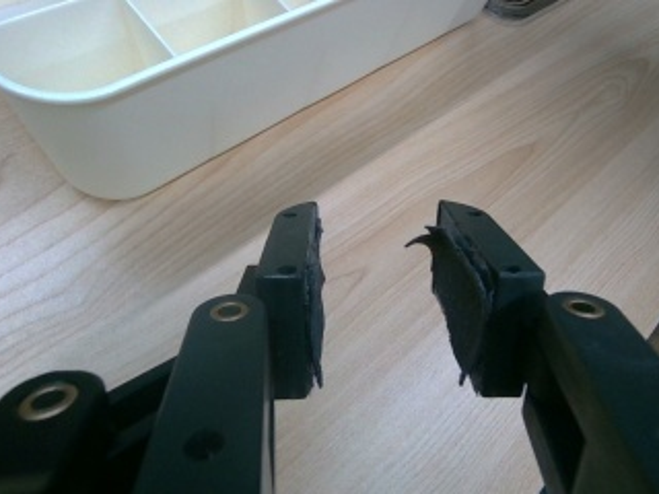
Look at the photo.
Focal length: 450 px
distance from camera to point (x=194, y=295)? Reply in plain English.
Point (x=194, y=295) is at a depth of 0.192m.
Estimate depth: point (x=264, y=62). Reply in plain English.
The depth of point (x=264, y=62) is 0.171m.
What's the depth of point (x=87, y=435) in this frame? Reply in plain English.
From where the picture was taken, point (x=87, y=435) is about 0.056m away.
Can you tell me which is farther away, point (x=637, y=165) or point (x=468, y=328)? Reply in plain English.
Given point (x=637, y=165) and point (x=468, y=328), the farther one from the lens is point (x=637, y=165).
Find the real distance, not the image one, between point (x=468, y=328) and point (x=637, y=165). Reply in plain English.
The direct distance between point (x=468, y=328) and point (x=637, y=165) works out to 0.276m.
